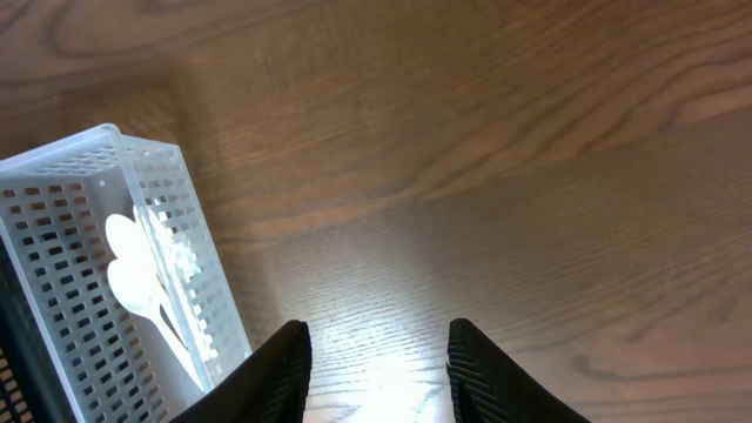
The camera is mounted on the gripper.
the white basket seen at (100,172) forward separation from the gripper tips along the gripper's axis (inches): 11
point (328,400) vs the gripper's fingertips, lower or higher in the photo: lower
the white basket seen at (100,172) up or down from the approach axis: down
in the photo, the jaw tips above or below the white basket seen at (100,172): below
